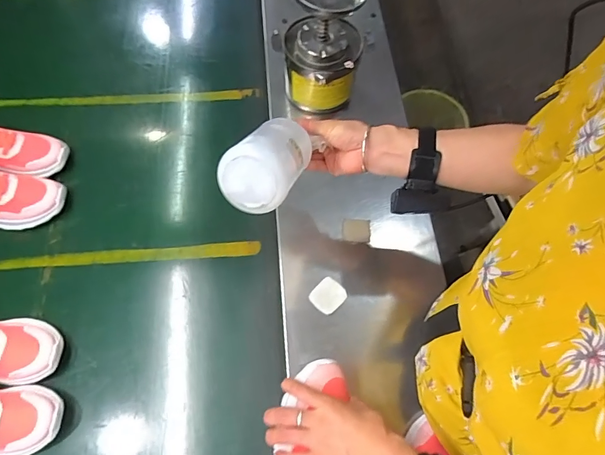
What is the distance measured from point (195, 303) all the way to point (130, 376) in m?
0.143

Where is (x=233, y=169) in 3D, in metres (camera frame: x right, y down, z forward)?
(-0.069, -0.058, 0.397)

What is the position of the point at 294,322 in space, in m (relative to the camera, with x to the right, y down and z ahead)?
(-0.011, 0.146, 0.607)

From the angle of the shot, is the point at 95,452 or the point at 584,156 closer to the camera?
the point at 584,156

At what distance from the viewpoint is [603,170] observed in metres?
0.258

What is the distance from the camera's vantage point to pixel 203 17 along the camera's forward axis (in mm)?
1010

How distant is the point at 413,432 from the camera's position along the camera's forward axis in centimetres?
53.8

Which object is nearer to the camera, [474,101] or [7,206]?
[7,206]

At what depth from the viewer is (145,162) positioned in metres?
0.814

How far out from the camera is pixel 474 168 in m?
0.482

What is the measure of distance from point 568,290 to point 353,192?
489 millimetres

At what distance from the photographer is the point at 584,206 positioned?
261mm

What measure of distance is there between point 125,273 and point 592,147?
0.661m

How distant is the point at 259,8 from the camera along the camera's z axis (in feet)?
3.615

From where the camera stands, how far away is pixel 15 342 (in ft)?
1.889

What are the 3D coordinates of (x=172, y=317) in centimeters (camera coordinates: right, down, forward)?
(-21.3, 14.7, 64.8)

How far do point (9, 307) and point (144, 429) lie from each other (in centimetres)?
41.0

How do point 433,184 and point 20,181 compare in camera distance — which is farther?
point 20,181

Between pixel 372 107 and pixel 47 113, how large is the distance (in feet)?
2.263

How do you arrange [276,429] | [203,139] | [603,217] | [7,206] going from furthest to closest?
[203,139] > [7,206] > [276,429] > [603,217]

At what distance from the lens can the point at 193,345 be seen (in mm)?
619

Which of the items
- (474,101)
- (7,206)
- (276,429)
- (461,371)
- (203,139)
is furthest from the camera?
(474,101)

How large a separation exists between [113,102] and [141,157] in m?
0.142
